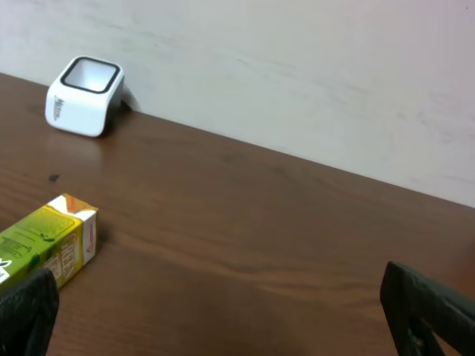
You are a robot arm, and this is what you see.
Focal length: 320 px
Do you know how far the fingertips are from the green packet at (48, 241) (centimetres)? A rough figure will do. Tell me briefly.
The fingertips are 18 centimetres from the green packet at (48, 241).
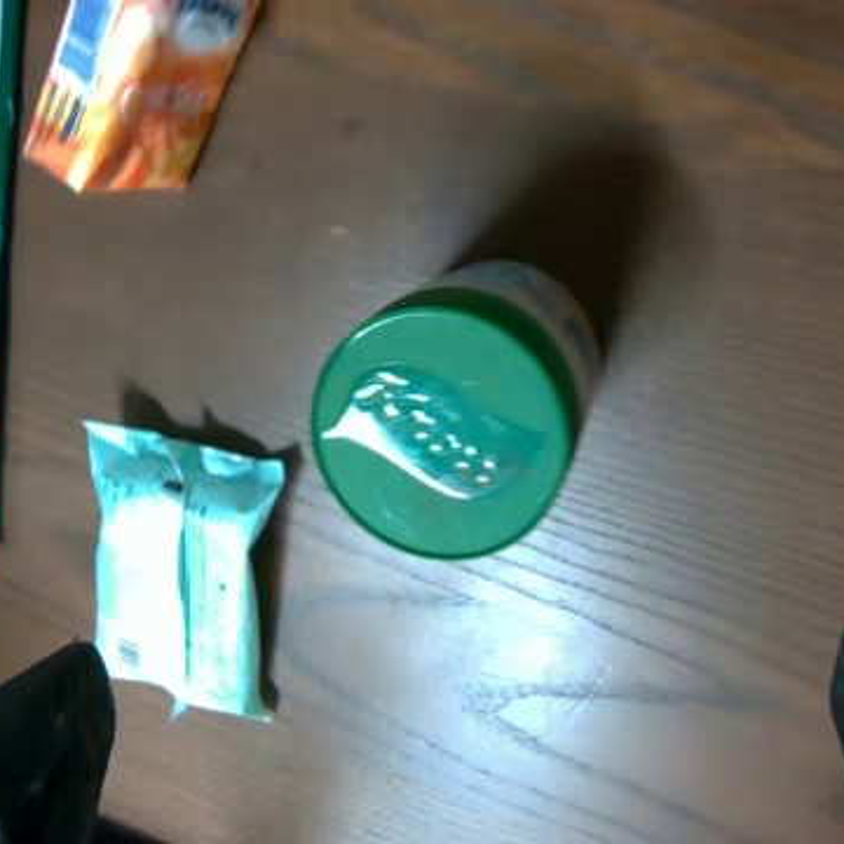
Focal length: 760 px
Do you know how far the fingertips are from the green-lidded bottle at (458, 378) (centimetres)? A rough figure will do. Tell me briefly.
The fingertips are 9 centimetres from the green-lidded bottle at (458, 378).
